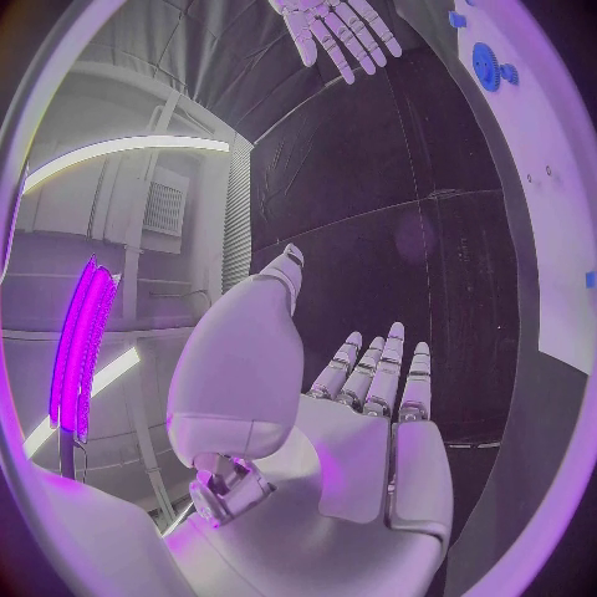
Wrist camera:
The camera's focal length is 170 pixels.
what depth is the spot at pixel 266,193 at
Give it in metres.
It's 1.024 metres away.
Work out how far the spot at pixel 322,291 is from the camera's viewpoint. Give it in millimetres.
It's 780 millimetres away.
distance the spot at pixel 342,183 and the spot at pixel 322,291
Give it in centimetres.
About 42.8 centimetres apart.
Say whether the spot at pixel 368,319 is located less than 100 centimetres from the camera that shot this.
yes
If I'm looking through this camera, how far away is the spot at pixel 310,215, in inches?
32.6 inches, roughly.
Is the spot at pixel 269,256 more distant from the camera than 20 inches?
yes
